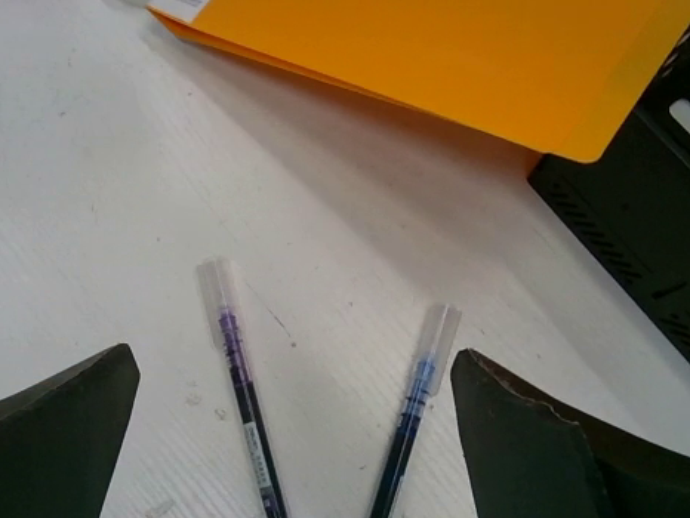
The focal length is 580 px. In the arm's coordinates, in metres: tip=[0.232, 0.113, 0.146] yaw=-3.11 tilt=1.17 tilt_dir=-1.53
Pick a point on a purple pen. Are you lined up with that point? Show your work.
Purple pen: pixel (246, 409)
Where the gripper would land if it went straight down: (307, 411)
Offset right in the picture ≈ -0.029 m
Offset up in the picture ≈ 0.000 m
Picture right, in the arm's axes = (cos(yaw), sin(yaw)) = (cos(-3.11), sin(-3.11)) = (-1.000, -0.032)
Picture up, in the arm's axes = (-sin(yaw), cos(yaw)) = (0.032, -1.000)
Move = offset right * picture right + offset up * picture up = -0.029 * (-1.000, -0.032) + 0.000 * (0.032, -1.000) = (0.029, 0.001) m
Target = tip + move = (0.232, 0.113) + (0.029, 0.001) = (0.261, 0.114) m
Length of the move = sqrt(0.029^2 + 0.001^2) = 0.029 m
Lined up (within 0.02 m)? 0.029 >= 0.02, so no
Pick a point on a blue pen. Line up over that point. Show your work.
Blue pen: pixel (403, 446)
Where the gripper would land if it went straight down: (307, 411)
Offset right in the picture ≈ 0.045 m
Offset up in the picture ≈ -0.016 m
Picture right, in the arm's axes = (cos(yaw), sin(yaw)) = (cos(-3.11), sin(-3.11)) = (-1.000, -0.032)
Picture up, in the arm's axes = (-sin(yaw), cos(yaw)) = (0.032, -1.000)
Move = offset right * picture right + offset up * picture up = 0.045 * (-1.000, -0.032) + (-0.016) * (0.032, -1.000) = (-0.046, 0.015) m
Target = tip + move = (0.232, 0.113) + (-0.046, 0.015) = (0.186, 0.128) m
Length of the move = sqrt((-0.046)^2 + 0.015^2) = 0.048 m
Lined up before the move (within 0.02 m)? 0.048 >= 0.02, so no
